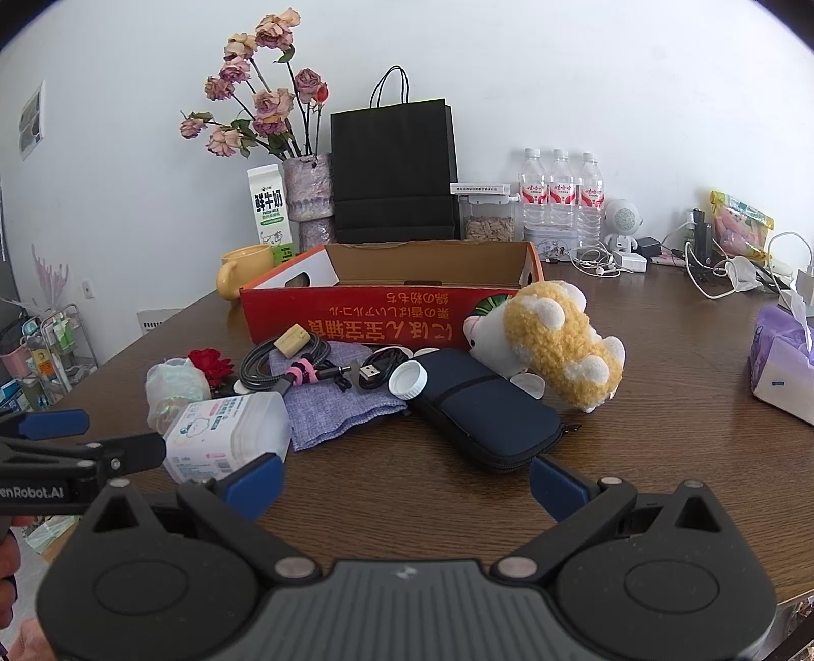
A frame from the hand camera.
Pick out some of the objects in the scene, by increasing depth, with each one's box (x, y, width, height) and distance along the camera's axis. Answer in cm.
clear plastic container: [164, 392, 127, 91]; 21.5 cm
plush toy: [463, 281, 162, 132]; 23.9 cm
purple cloth: [269, 342, 137, 109]; 28.0 cm
white bottle cap: [388, 360, 40, 40]; 28.2 cm
white bottle cap: [510, 373, 35, 26]; 30.6 cm
black coiled cable: [239, 333, 94, 59]; 33.6 cm
red flower: [188, 348, 46, 40]; 34.5 cm
red cardboard box: [241, 241, 302, 108]; 34.8 cm
yellow mug: [216, 244, 58, 57]; 58.0 cm
clear plastic water bottle: [547, 149, 29, 80]; 67.2 cm
clear plastic water bottle: [577, 152, 27, 94]; 68.0 cm
black paper bag: [331, 75, 128, 168]; 68.1 cm
clear plastic container: [459, 194, 61, 47]; 68.5 cm
clear plastic water bottle: [519, 148, 29, 77]; 69.1 cm

